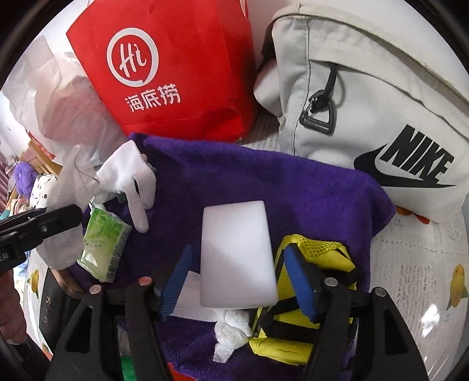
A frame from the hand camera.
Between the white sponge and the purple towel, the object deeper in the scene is the purple towel.
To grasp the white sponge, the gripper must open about 52 mm.
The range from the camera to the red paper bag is 149 mm.
